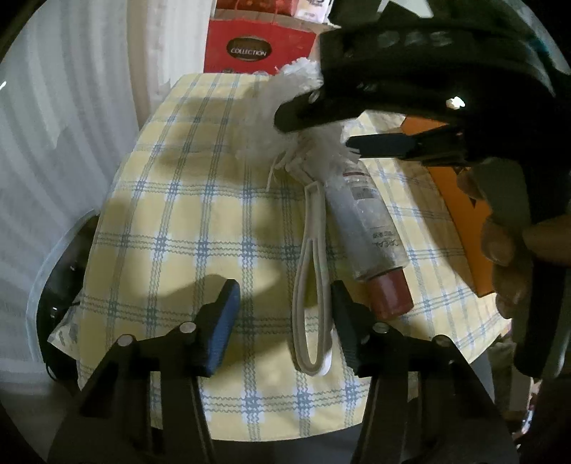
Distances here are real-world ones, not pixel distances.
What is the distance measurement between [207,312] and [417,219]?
0.208 m

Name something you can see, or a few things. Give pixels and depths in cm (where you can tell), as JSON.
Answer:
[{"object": "desk", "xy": [171, 228], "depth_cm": 13.5}, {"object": "looped pale plastic handle", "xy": [311, 286]}, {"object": "clear water bottle", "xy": [364, 228]}]

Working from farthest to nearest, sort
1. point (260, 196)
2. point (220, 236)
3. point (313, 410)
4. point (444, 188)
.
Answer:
point (444, 188) → point (260, 196) → point (220, 236) → point (313, 410)

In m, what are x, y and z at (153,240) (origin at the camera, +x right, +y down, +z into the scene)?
(-0.086, 0.007, 0.128)

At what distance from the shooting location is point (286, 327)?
4.73 inches

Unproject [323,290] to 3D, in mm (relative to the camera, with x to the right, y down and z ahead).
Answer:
(22, 33, 117)

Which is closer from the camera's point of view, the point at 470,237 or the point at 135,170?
the point at 135,170

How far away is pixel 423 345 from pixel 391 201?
162 millimetres

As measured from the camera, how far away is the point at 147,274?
0.383ft

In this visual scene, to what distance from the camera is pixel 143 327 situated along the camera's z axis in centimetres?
10.0

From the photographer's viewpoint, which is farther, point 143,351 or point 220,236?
point 220,236

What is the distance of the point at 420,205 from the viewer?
0.689ft

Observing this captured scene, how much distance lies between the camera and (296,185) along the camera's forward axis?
176 millimetres

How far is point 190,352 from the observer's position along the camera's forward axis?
6.4cm

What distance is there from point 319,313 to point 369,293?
40 millimetres

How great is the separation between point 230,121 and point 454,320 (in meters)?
0.292

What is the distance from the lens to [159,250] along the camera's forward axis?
12.6cm

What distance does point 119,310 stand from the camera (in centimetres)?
10.1
